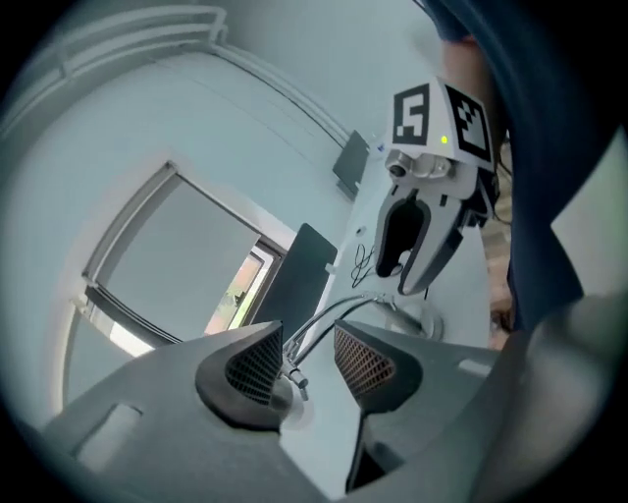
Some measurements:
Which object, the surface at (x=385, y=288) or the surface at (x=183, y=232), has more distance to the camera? The surface at (x=183, y=232).
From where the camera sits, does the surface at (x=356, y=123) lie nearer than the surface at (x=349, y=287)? No.
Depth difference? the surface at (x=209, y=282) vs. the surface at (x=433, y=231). 0.531 m.
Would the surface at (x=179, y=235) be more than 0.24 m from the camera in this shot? Yes.
